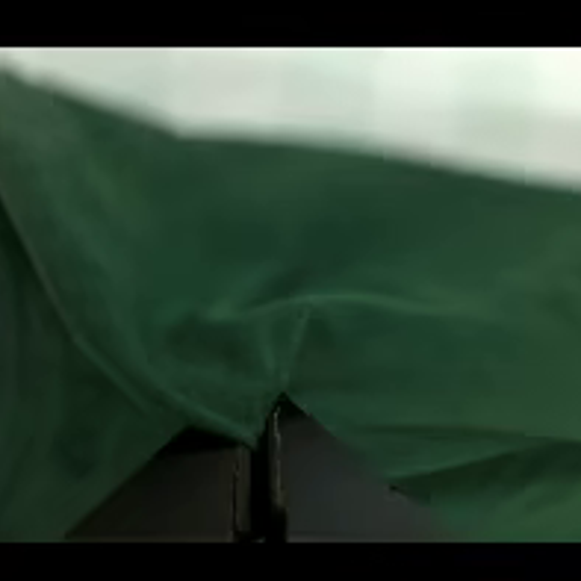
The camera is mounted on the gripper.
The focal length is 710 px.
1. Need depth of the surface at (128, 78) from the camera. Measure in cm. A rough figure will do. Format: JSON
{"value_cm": 22}
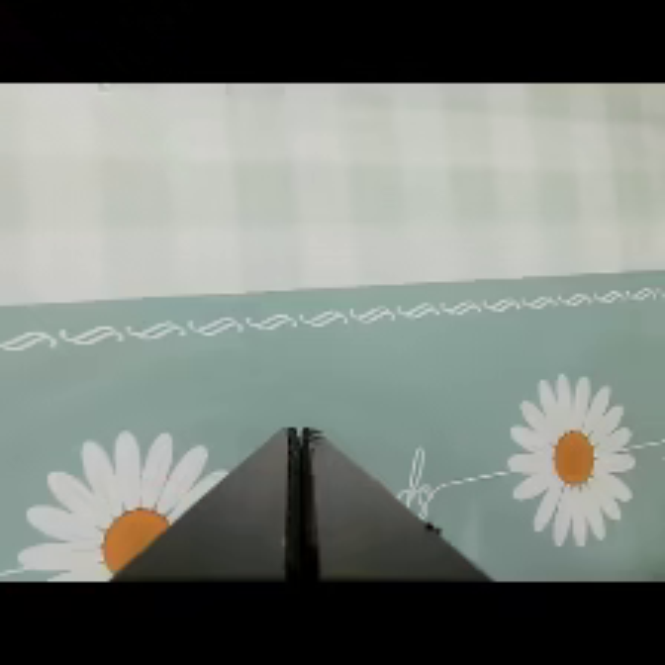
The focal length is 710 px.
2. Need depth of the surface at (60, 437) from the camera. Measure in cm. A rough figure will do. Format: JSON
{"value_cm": 36}
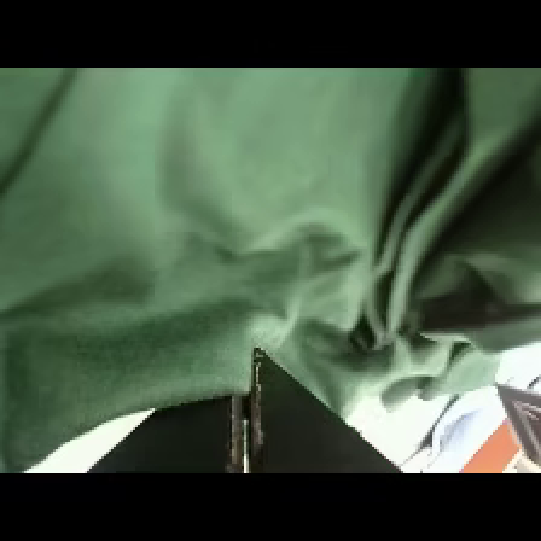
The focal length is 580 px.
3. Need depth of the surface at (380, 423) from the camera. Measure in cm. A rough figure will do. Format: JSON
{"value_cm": 45}
